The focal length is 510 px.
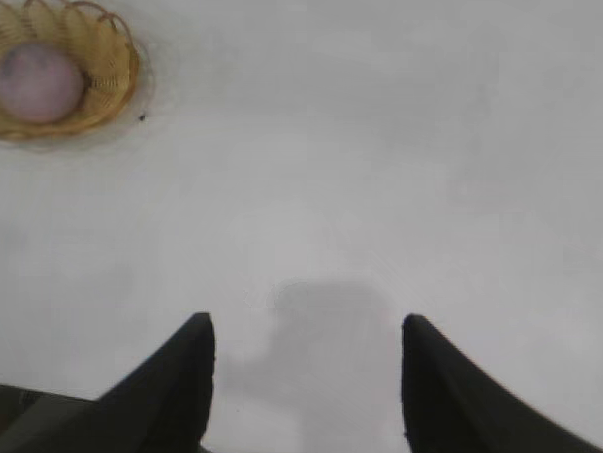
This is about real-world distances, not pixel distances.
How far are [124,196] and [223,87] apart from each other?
0.378 ft

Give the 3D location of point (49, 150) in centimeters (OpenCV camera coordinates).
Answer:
(-19.8, -6.0, 41.0)

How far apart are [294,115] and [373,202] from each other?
0.09 meters

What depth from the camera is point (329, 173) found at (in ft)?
1.29

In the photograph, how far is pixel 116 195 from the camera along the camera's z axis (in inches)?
15.70

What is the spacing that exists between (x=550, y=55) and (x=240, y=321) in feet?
1.04

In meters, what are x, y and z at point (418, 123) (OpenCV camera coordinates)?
(0.091, -0.080, 0.398)

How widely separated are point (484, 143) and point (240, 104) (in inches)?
7.57

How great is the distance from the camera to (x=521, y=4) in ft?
1.36

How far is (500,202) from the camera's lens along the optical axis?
382 millimetres

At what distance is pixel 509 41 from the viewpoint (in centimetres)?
40.8

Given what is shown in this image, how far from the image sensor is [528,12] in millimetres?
413

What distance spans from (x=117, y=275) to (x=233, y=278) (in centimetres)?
8.6

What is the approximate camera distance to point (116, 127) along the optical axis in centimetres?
41.1

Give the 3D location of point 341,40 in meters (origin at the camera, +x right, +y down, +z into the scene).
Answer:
(0.032, -0.149, 0.410)

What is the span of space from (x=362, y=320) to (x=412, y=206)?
93 mm

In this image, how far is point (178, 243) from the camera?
0.39 meters

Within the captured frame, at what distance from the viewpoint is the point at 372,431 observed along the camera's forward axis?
13.95 inches
